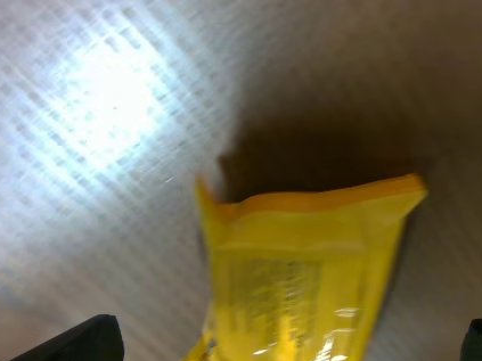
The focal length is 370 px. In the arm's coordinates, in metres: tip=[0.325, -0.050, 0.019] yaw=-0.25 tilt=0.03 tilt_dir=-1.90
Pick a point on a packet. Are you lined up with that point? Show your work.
Packet: at (302, 246)
Where the gripper would land: (285, 324)
Error right in the image ≈ 0.004 m
Error up in the image ≈ 0.024 m
Image right, in the arm's axes = (cos(yaw), sin(yaw)) = (cos(-0.25), sin(-0.25)) = (0.969, -0.247)
Image up, in the arm's axes = (-sin(yaw), cos(yaw)) = (0.247, 0.969)
Move = error right · image right + error up · image up = 0.004 · (0.969, -0.247) + 0.024 · (0.247, 0.969) = (0.010, 0.022) m
Goal = tip + move = (0.325, -0.050) + (0.010, 0.022) = (0.335, -0.028) m
Distance to move = √(0.010² + 0.022²) = 0.024 m
Lined up (within 0.02 m)? 0.024 ≥ 0.02, so no
